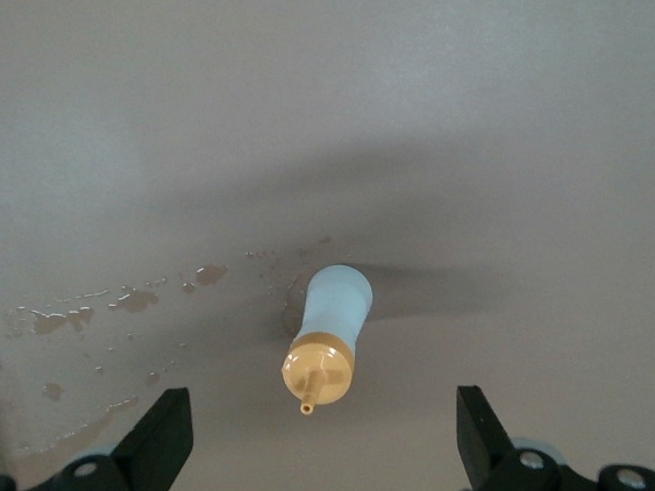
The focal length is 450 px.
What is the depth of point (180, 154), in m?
0.47
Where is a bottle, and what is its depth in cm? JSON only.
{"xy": [320, 361], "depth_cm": 33.6}
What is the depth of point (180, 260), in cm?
50.0
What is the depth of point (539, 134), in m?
0.44
